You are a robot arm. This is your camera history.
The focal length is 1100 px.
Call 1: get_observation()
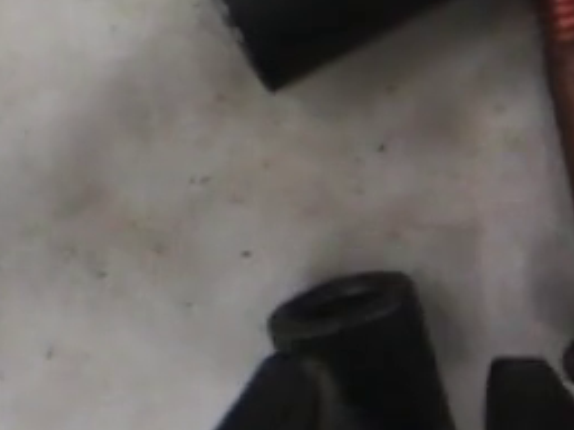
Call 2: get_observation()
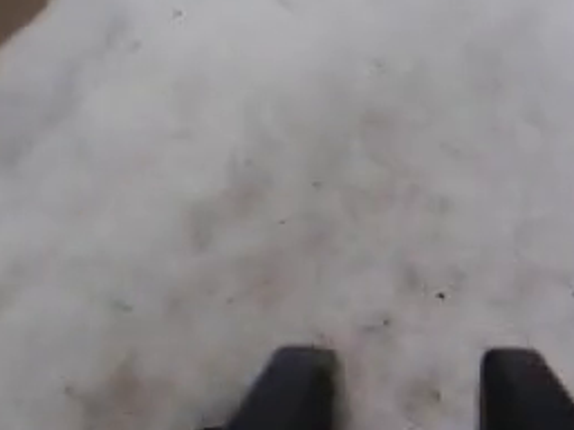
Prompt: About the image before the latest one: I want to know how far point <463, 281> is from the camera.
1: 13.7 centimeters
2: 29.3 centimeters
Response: 1

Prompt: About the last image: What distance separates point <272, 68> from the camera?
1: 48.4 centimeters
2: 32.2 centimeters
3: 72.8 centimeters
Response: 2

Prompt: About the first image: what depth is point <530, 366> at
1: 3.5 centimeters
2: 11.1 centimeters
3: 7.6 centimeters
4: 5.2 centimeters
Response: 2

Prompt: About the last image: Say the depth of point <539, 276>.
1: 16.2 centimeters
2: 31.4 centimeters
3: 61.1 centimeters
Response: 2

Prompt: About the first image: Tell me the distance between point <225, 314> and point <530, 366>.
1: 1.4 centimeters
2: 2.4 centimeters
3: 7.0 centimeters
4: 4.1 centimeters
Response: 4

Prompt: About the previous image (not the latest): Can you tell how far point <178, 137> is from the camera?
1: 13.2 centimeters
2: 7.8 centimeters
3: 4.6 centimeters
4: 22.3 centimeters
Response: 1

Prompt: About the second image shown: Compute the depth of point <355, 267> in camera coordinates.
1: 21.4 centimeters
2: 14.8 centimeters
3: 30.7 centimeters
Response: 3

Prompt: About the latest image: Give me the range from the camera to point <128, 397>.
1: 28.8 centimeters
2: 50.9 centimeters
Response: 1

